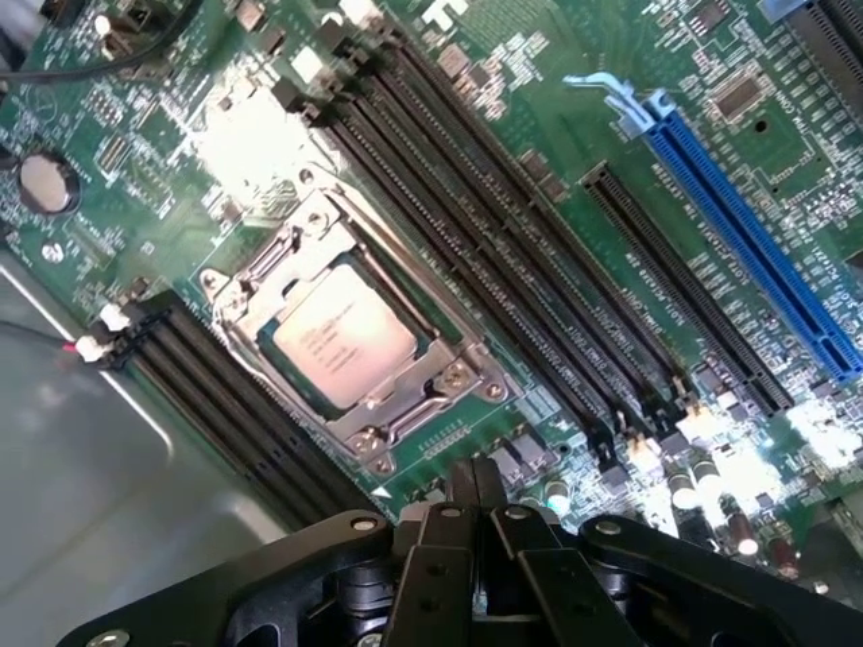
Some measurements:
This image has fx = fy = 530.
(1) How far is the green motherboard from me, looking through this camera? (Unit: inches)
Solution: approximately 5.9 inches
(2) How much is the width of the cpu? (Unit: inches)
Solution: approximately 1.5 inches
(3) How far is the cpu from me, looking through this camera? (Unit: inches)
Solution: approximately 7.2 inches
